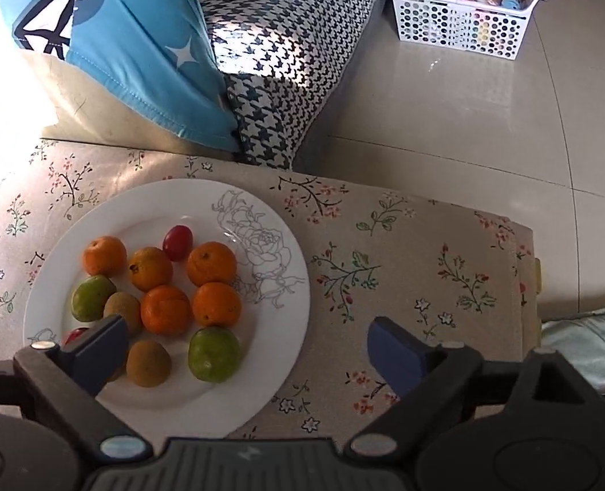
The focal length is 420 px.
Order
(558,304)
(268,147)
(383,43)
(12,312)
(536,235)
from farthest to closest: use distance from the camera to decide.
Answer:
(383,43), (536,235), (558,304), (268,147), (12,312)

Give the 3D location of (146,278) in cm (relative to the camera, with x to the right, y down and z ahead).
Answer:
(-9.9, 2.2, 25.8)

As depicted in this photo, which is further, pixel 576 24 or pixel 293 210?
pixel 576 24

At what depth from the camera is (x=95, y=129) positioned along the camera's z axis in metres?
0.36

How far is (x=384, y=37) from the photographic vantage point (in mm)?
1085

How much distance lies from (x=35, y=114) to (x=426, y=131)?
2.444 ft

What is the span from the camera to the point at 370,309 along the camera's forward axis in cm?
26.8

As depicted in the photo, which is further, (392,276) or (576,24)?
(576,24)

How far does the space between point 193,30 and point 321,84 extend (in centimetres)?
38.1

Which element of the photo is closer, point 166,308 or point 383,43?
point 166,308

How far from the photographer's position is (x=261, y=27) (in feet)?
1.46

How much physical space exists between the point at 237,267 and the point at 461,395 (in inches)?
8.70

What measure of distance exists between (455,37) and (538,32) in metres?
0.39

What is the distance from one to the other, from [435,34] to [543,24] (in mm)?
500

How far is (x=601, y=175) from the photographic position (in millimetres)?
740

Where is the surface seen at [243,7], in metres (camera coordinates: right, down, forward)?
(-0.063, -0.281, 0.445)

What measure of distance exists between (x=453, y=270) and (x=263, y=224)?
13.4 cm

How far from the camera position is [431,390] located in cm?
7.5

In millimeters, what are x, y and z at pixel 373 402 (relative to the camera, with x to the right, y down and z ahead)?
(43, 91, 234)

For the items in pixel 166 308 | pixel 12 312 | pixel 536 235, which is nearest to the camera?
pixel 166 308

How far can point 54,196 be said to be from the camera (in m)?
0.34

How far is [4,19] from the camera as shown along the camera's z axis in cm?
26.4

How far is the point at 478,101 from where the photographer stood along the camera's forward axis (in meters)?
0.91
